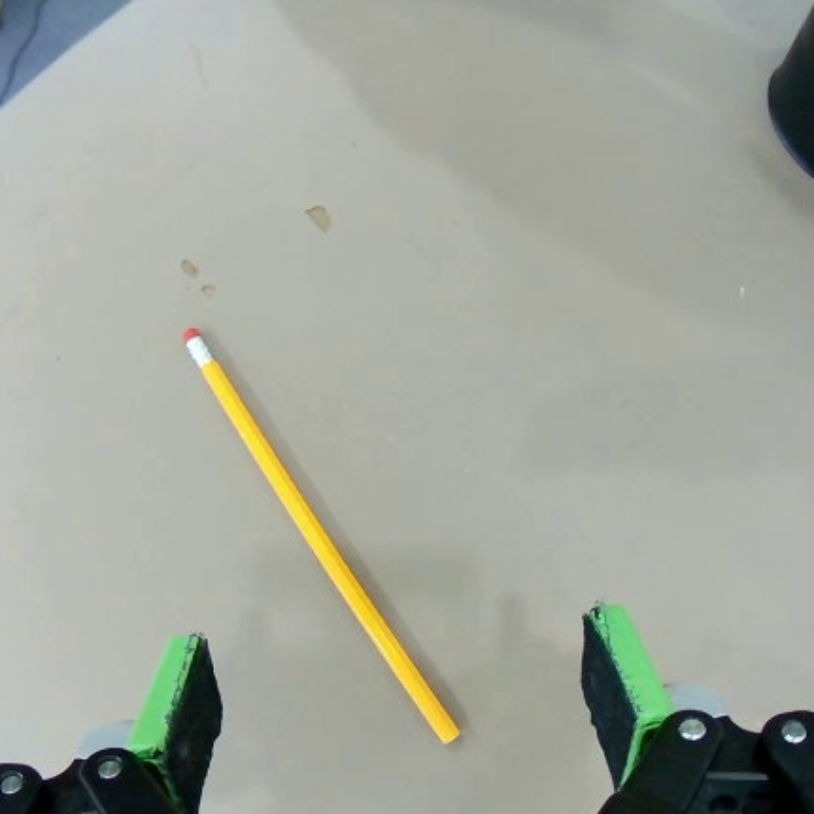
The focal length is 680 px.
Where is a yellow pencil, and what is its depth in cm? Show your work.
Position in the image: (295, 503)
Opposite edges: (185, 334), (450, 739)
Size in the image = sqrt((450 - 185)^2 + (739 - 334)^2) = 484 px
Real size: about 18.4 cm
Distance from the camera = focal length * real size / size in the image = 680 * 18.4 / 484 = 25.9 cm
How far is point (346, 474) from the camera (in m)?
0.25
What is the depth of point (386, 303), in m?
0.26
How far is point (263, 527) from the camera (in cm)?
25.5
